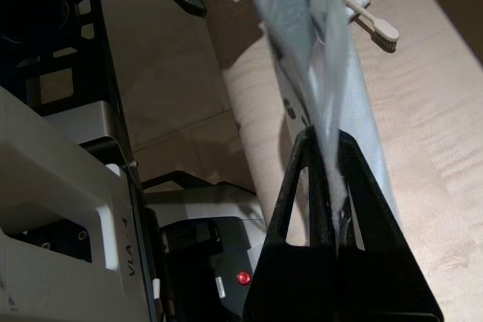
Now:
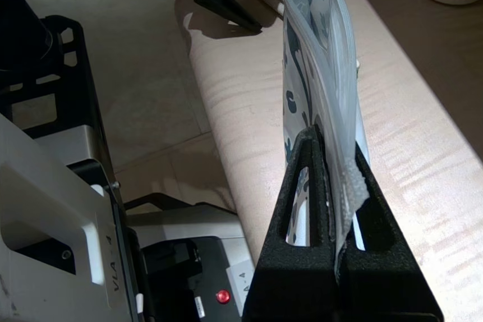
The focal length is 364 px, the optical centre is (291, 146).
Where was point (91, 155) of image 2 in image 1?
[107, 132]
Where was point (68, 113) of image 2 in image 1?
[84, 88]
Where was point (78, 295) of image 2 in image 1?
[89, 283]
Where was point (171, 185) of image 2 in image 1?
[194, 163]
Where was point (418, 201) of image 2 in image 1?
[464, 193]
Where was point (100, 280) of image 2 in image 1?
[114, 266]
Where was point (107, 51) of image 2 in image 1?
[131, 26]
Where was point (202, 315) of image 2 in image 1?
[222, 295]
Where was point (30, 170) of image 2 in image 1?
[36, 149]
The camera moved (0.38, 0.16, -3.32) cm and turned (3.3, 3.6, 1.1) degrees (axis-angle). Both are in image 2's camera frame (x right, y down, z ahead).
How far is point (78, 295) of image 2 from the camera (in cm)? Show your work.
Match in image 1: (89, 283)
Lens distortion: small
Corrected for the turn = (89, 283) rotated by (-3.3, -3.6, -1.1) degrees = (55, 318)
Parallax in x = 55 - 78 = -23 px
Pixels from centre = 55 - 291 = -236 px
Depth = (focal length * move right - pixels from centre * move ahead) / parallax = (364 * 0.38 - (-236) * (-3.32)) / (-23) = (138.32 - 783.52) / (-23) = -645.2 / (-23) = 28.1 cm
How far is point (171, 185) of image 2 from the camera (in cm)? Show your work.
Match in image 1: (194, 163)
Lens distortion: small
Corrected for the turn = (194, 163) rotated by (-3.3, -3.6, -1.1) degrees = (169, 187)
Parallax in x = 169 - 171 = -2 px, too small to triangulate
Depth ≈ 110.2 cm
